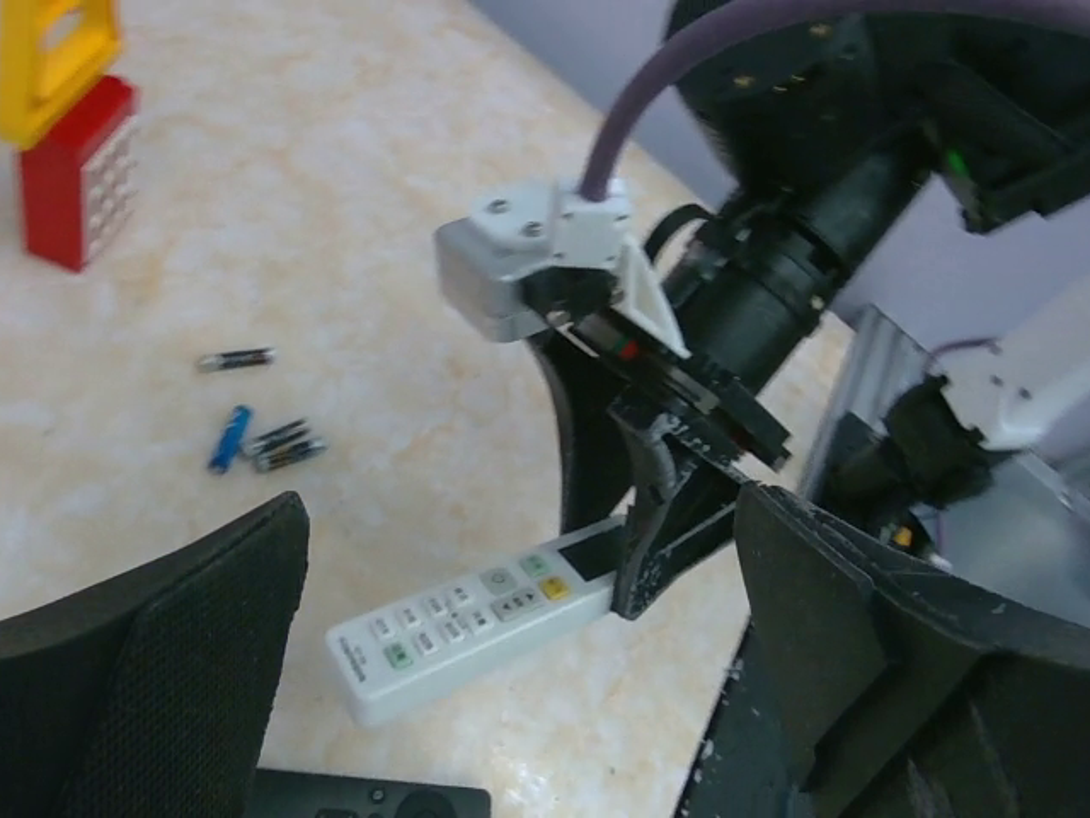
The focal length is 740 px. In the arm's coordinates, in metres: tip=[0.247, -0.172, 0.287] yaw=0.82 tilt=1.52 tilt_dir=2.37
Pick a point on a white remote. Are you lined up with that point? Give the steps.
White remote: pixel (426, 643)
Spot straight below the gripper: (362, 690)
Error right in the picture ≈ 0.021 m
Error up in the picture ≈ 0.020 m
Picture right, in the arm's axes = (cos(yaw), sin(yaw)) = (cos(0.82), sin(0.82)) = (0.682, 0.731)
Picture up, in the arm's axes = (-sin(yaw), cos(yaw)) = (-0.731, 0.682)
Move = error right × picture right + error up × picture up = 0.021 × (0.682, 0.731) + 0.020 × (-0.731, 0.682) = (0.000, 0.029) m
Target = tip + move = (0.247, -0.172) + (0.000, 0.029) = (0.247, -0.143) m
Distance to move = √(0.000² + 0.029²) = 0.029 m
Lined up (within 0.02 m)? 0.029 ≥ 0.02, so no
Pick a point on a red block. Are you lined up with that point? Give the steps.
Red block: pixel (75, 169)
Spot straight below the gripper: (362, 690)
Error right in the picture ≈ -0.176 m
Error up in the picture ≈ 0.250 m
Picture right, in the arm's axes = (cos(yaw), sin(yaw)) = (cos(0.82), sin(0.82)) = (0.682, 0.731)
Picture up, in the arm's axes = (-sin(yaw), cos(yaw)) = (-0.731, 0.682)
Move = error right × picture right + error up × picture up = -0.176 × (0.682, 0.731) + 0.250 × (-0.731, 0.682) = (-0.303, 0.042) m
Target = tip + move = (0.247, -0.172) + (-0.303, 0.042) = (-0.056, -0.130) m
Distance to move = √((-0.303)² + 0.042²) = 0.306 m
Lined up (within 0.02 m)? 0.306 ≥ 0.02, so no
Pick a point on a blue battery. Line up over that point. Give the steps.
Blue battery: pixel (240, 416)
Spot straight below the gripper: (362, 690)
Error right in the picture ≈ -0.066 m
Error up in the picture ≈ 0.176 m
Picture right, in the arm's axes = (cos(yaw), sin(yaw)) = (cos(0.82), sin(0.82)) = (0.682, 0.731)
Picture up, in the arm's axes = (-sin(yaw), cos(yaw)) = (-0.731, 0.682)
Move = error right × picture right + error up × picture up = -0.066 × (0.682, 0.731) + 0.176 × (-0.731, 0.682) = (-0.174, 0.072) m
Target = tip + move = (0.247, -0.172) + (-0.174, 0.072) = (0.073, -0.100) m
Distance to move = √((-0.174)² + 0.072²) = 0.188 m
Lined up before the move (within 0.02 m)? 0.188 ≥ 0.02, so no
